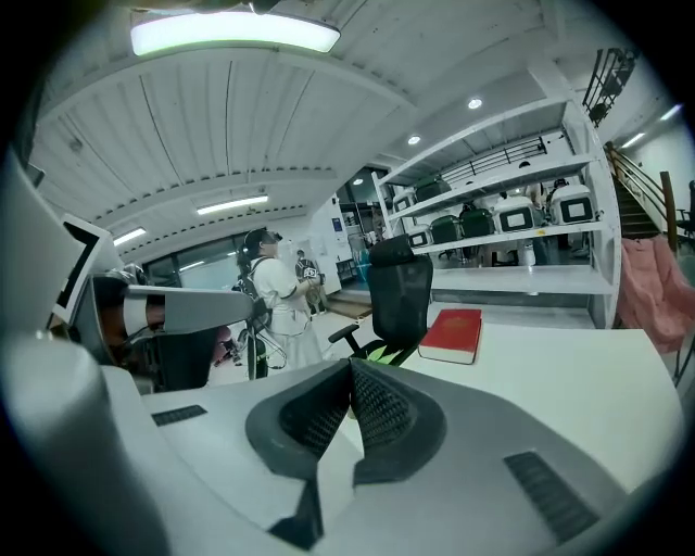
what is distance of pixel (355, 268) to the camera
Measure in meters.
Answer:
5.133 meters or so.
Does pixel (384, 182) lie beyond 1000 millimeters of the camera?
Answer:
yes
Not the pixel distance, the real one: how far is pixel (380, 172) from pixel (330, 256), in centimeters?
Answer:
They're about 509.7 centimeters apart.
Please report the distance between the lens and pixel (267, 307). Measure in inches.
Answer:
Depth: 42.8 inches.
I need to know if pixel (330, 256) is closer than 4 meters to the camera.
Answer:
no
